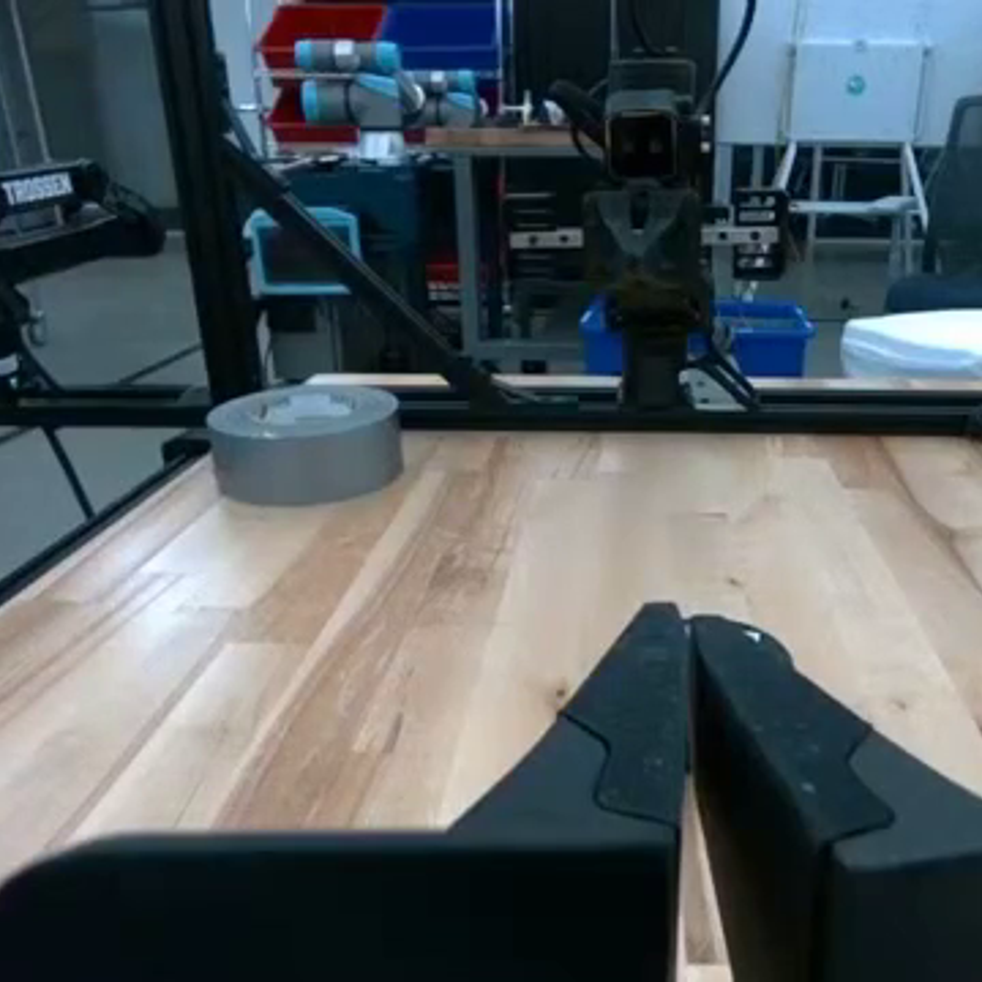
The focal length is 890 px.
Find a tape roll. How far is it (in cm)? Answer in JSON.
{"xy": [306, 440], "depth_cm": 58.9}
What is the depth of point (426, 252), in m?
2.580
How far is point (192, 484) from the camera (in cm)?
63.4
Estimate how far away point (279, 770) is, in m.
0.351
